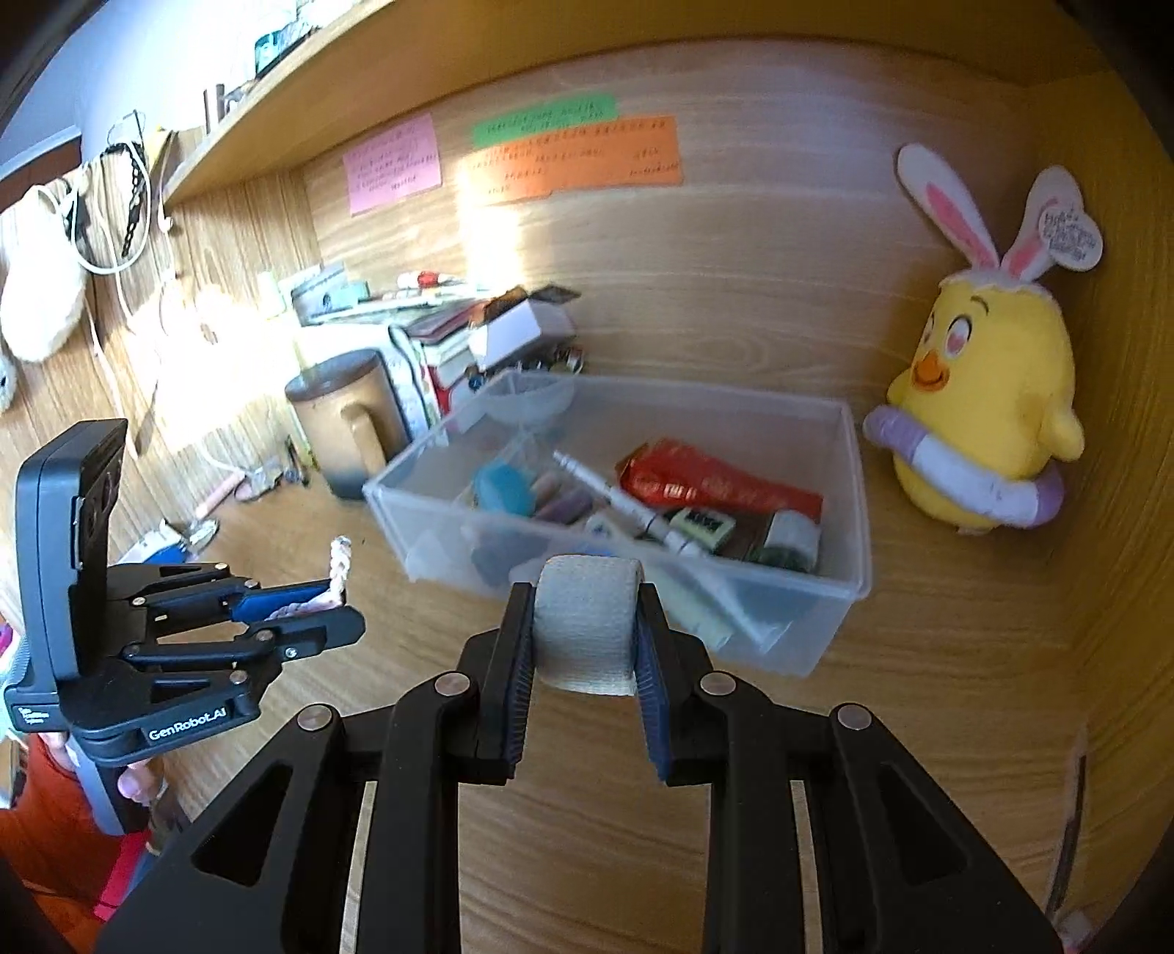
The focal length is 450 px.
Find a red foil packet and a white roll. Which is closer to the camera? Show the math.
Red foil packet: at (666, 472), depth: about 27.9 cm
White roll: at (585, 601), depth: about 10.6 cm
Depths: 10.6 < 27.9
Closer: white roll
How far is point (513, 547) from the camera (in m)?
0.21
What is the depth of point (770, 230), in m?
0.30
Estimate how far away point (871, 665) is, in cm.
18.5
